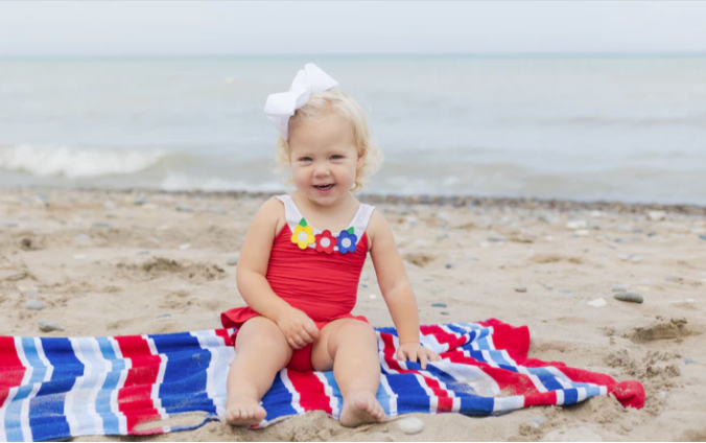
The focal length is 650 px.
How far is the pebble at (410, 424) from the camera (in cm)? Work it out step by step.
Endpoints: (397, 425), (424, 425)
True size ≈ 9.9 cm
Apparent size = 424 − 397 = 27 px
Distance from the camera = focal length × true size ÷ apparent size = 650 × 9.9 ÷ 27 = 238.3 cm
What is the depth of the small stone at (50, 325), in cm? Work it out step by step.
Endpoints: (37, 325), (63, 328)
True size ≈ 14.0 cm
Apparent size = √((63 − 37)² + (328 − 325)²) = 26 px
Distance from the camera = focal length × true size ÷ apparent size = 650 × 14.0 ÷ 26 = 350.0 cm
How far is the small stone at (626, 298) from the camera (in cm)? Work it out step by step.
Endpoints: (613, 295), (643, 299)
True size ≈ 18.9 cm
Apparent size = √((643 − 613)² + (299 − 295)²) = 30 px
Distance from the camera = focal length × true size ÷ apparent size = 650 × 18.9 ÷ 30 = 409.5 cm
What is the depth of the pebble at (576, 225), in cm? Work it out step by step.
Endpoints: (565, 226), (586, 223)
True size ≈ 23.6 cm
Apparent size = √((586 − 565)² + (226 − 223)²) = 21 px
Distance from the camera = focal length × true size ÷ apparent size = 650 × 23.6 ÷ 21 = 730.5 cm
